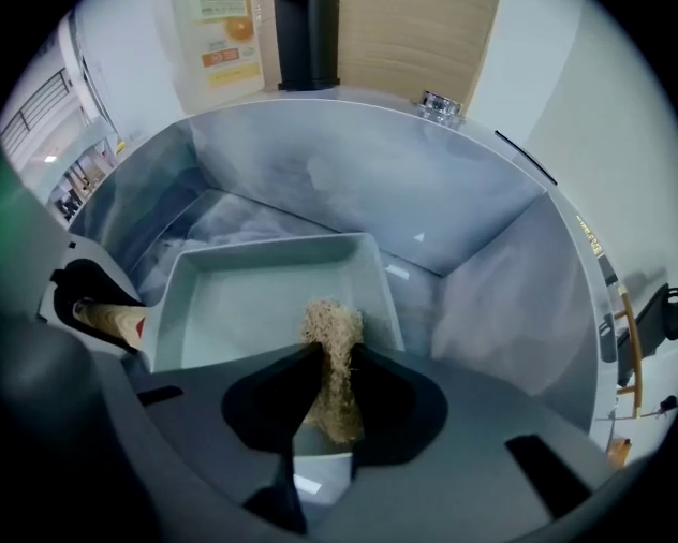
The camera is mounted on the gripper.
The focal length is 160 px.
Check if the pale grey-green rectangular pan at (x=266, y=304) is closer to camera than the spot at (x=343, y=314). nope
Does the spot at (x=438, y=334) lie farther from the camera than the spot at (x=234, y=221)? nope
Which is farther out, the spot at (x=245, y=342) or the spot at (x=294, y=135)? spot at (x=245, y=342)
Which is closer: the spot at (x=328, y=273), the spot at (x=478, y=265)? spot at (x=478, y=265)
